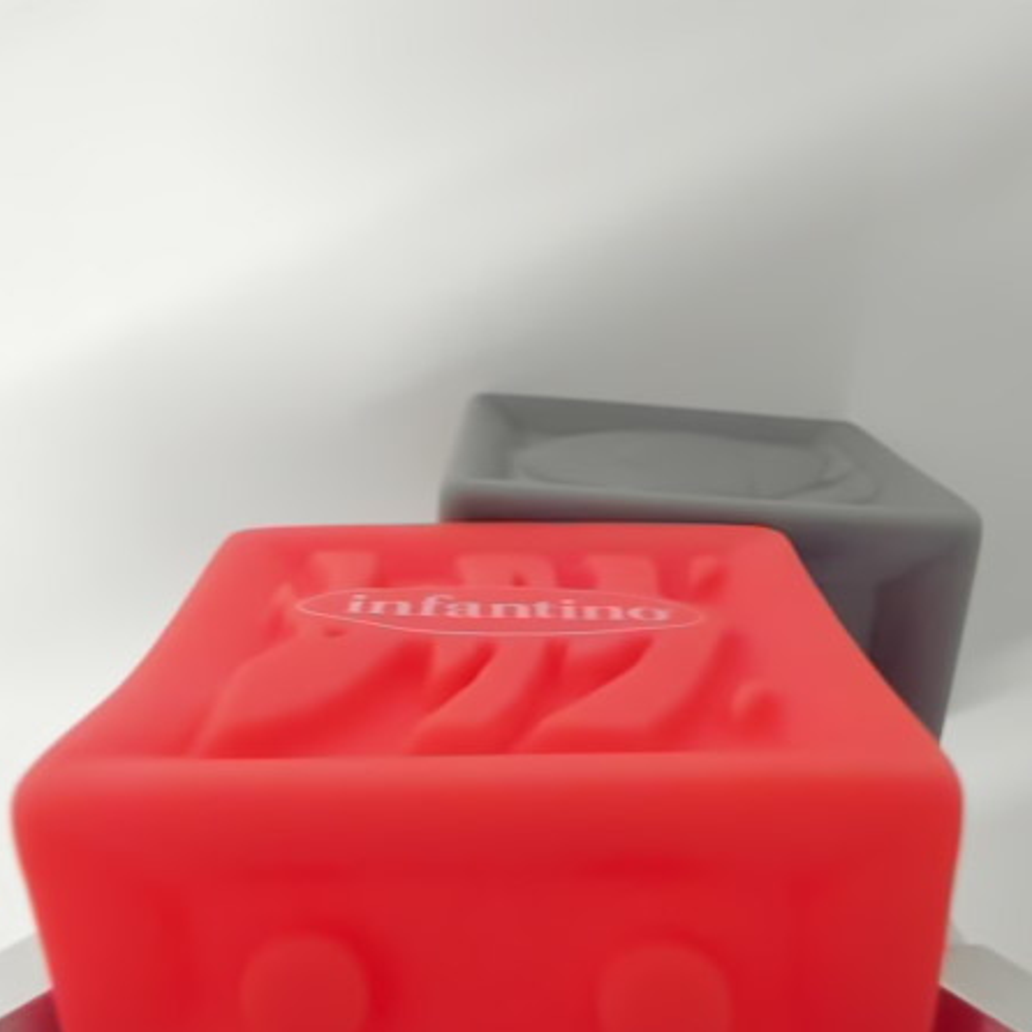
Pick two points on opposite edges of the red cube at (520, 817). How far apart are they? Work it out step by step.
Actual span ~ 5.4 cm
Edges: (17, 817), (959, 817)
Span in pixels = 959 - 17 = 942 px
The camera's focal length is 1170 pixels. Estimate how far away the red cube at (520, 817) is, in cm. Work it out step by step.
Depth = focal length * actual span / span in pixels = 1170 * 5.4 / 942 = 6.7 cm
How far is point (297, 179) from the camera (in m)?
0.154
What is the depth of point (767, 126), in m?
0.152
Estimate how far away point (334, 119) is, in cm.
15.2
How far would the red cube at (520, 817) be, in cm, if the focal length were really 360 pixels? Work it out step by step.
Depth = focal length * actual span / span in pixels = 360 * 5.4 / 942 = 2.1 cm
